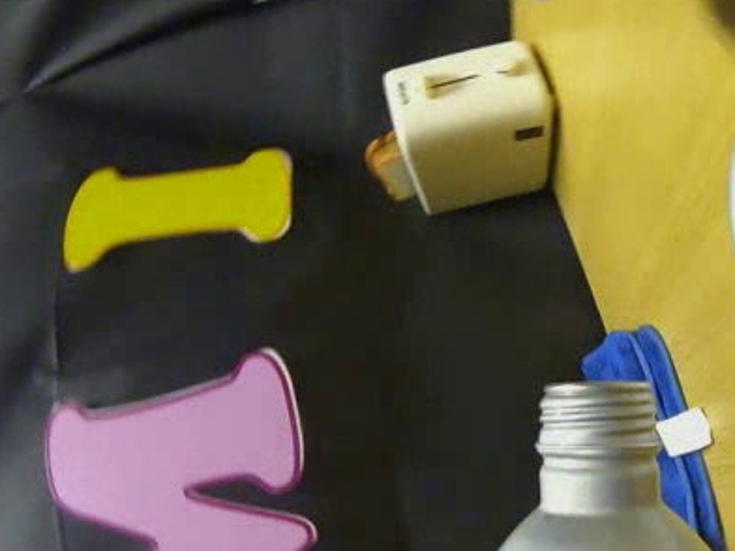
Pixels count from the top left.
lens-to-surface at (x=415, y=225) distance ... 0.707m
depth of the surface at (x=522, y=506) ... 0.496m
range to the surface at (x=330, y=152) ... 0.789m
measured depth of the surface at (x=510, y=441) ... 0.536m
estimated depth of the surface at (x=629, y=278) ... 0.480m
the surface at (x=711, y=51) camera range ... 0.248m
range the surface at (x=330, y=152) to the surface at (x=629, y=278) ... 0.453m
